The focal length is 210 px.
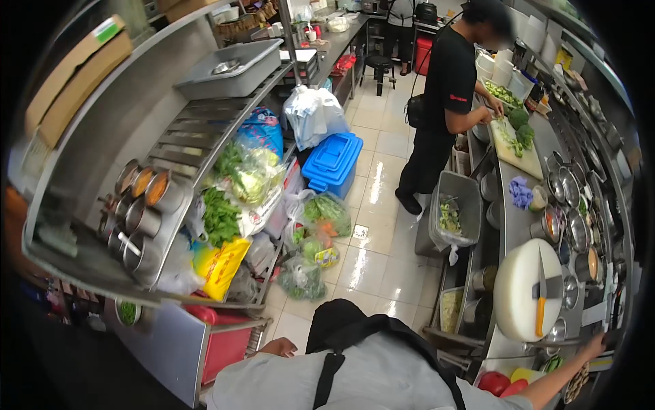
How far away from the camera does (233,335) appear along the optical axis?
86.4 cm

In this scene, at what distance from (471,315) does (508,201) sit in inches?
19.79

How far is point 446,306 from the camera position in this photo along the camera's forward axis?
989 mm

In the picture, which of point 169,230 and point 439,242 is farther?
point 439,242

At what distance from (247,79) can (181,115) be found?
1.346ft

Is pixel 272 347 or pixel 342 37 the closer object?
pixel 272 347

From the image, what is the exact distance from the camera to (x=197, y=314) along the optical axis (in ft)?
2.37

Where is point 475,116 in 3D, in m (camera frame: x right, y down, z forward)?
(0.573, -0.376, 0.603)

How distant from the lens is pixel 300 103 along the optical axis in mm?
952

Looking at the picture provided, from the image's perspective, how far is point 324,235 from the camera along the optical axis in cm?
136.3

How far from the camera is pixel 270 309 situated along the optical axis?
4.330 feet

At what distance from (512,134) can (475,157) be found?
0.37 metres

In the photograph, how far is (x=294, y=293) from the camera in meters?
1.26

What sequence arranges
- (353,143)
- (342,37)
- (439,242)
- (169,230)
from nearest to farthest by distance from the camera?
(169,230)
(439,242)
(353,143)
(342,37)

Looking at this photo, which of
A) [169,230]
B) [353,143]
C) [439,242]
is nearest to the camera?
[169,230]

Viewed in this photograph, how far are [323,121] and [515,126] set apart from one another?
3.585ft

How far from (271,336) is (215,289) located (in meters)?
0.73

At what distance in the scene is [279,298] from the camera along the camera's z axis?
4.445 ft

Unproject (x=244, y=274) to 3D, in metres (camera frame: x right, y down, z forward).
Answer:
(-0.514, 0.376, 1.177)

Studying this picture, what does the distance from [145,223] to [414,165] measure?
4.183 ft

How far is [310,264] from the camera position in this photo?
1278 millimetres

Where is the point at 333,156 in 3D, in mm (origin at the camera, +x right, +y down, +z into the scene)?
(32, -342, 1237)

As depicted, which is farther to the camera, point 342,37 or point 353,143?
point 342,37
